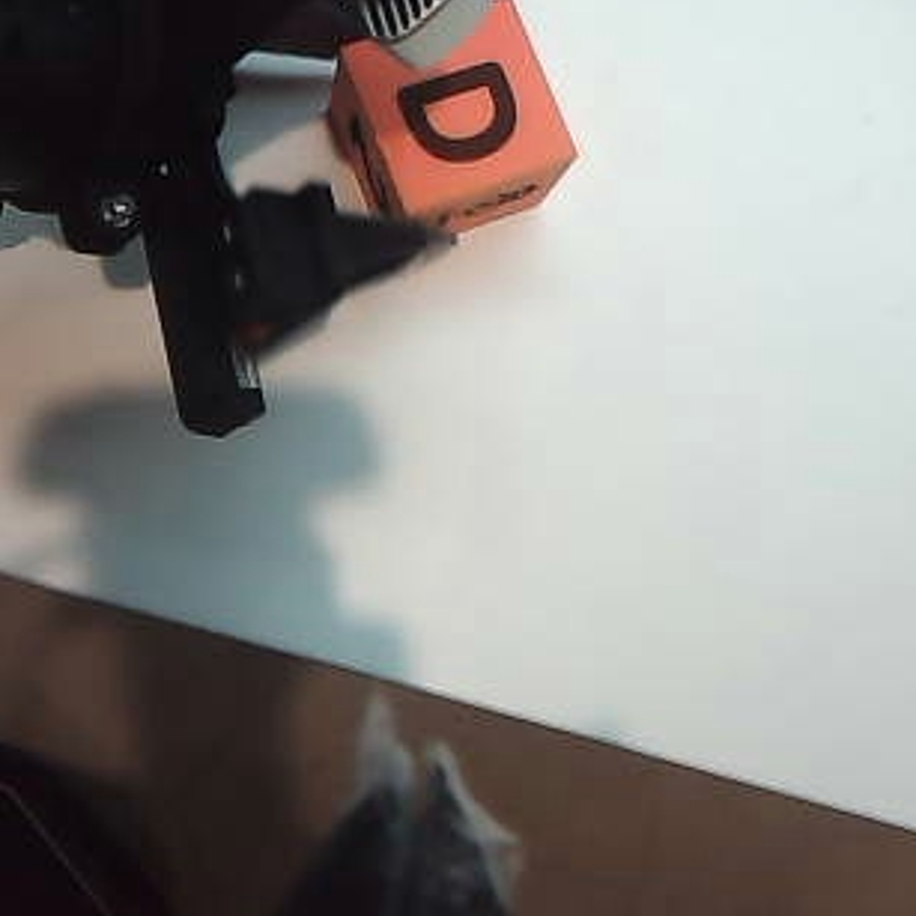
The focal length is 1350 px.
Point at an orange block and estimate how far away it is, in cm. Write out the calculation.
Pixel: (458, 141)
Endpoints: (348, 159), (547, 87)
Size in the image = sqrt((547 - 348)^2 + (159 - 87)^2) = 212 px
Real size ≈ 6.2 cm
Depth = focal length * real size / size in the image = 1350 * 6.2 / 212 = 39.5 cm
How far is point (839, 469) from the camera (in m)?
0.428
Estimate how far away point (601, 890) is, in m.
1.151
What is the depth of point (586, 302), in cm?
42.0
